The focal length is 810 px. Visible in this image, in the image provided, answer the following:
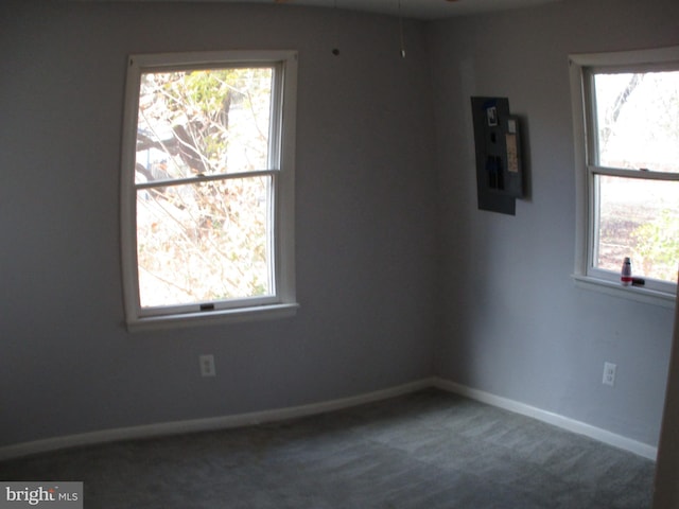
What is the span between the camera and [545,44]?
4.28 metres

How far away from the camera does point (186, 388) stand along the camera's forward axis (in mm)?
4551

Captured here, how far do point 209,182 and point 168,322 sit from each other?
0.81 metres

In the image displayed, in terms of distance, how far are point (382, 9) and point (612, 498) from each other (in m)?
2.82

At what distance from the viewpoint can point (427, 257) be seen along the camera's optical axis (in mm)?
5160

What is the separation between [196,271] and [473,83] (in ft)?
6.37

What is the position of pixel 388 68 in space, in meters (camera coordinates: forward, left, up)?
(4.86, -0.30, 1.12)

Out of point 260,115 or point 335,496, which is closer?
point 335,496

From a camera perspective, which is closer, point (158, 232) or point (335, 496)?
point (335, 496)

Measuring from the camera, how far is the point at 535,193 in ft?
14.8

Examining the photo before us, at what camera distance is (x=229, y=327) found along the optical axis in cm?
460

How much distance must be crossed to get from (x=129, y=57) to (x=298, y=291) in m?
1.60

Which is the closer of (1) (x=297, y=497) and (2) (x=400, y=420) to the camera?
(1) (x=297, y=497)

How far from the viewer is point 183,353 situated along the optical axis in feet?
14.8

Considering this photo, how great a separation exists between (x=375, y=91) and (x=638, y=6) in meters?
1.59

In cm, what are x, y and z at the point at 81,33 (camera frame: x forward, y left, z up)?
(407, 130, 111)

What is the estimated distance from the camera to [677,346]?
8.84 feet

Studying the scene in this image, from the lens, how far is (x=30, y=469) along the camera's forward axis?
4.06 m

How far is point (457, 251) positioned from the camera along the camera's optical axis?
5074 mm

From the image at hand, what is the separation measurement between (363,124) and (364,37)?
504mm

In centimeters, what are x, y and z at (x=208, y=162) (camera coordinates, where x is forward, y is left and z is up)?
(446, 72, 51)
